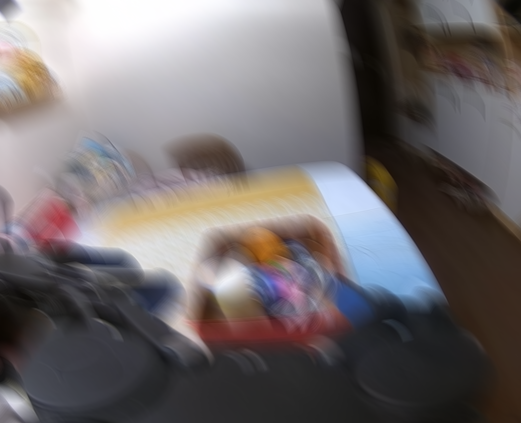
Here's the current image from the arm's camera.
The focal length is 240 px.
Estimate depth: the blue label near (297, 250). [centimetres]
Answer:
38.5
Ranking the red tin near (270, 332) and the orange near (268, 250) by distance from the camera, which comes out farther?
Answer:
orange
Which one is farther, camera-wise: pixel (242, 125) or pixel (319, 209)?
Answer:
pixel (242, 125)
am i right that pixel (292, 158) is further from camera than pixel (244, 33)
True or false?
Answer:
True.
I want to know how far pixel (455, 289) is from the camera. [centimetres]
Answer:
94.0
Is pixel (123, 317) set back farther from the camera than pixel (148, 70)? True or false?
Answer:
False.
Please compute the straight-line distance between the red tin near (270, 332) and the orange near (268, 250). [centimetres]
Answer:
13.9
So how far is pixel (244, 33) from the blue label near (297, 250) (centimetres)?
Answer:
120.5
